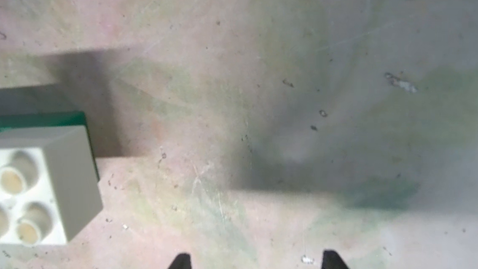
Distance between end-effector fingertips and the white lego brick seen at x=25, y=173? 7.3 cm
